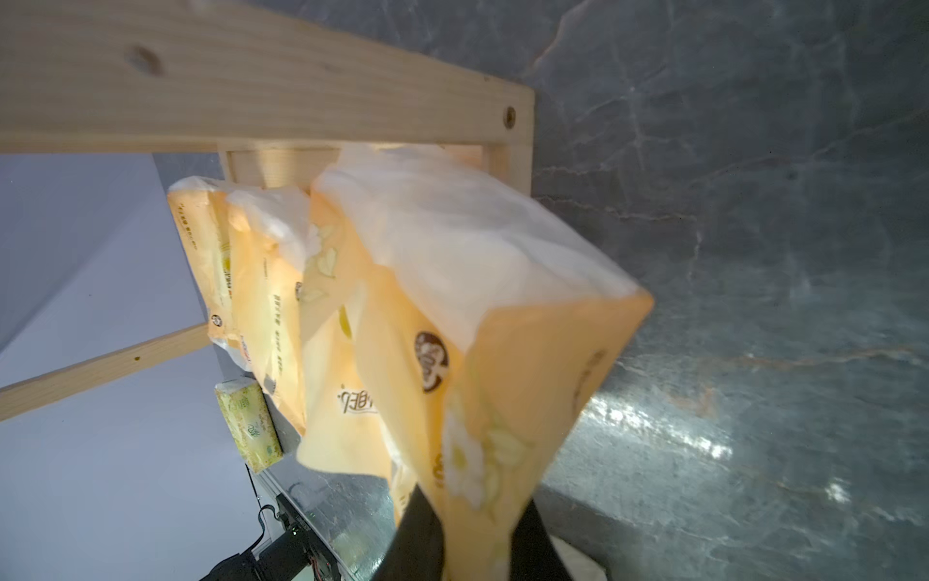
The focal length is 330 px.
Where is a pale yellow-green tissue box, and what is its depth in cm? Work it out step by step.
Location: (240, 398)
Edge pixels: (233, 380), (265, 468)
Apparent size = sqrt((265 - 233)**2 + (468 - 380)**2) = 94 px
Real size ~ 13.3 cm
Distance from the camera = focal length * real size / apparent size = 330 * 13.3 / 94 = 46.7 cm
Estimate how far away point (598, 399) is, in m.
0.143
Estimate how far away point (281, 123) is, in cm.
5.9
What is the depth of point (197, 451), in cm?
68.0
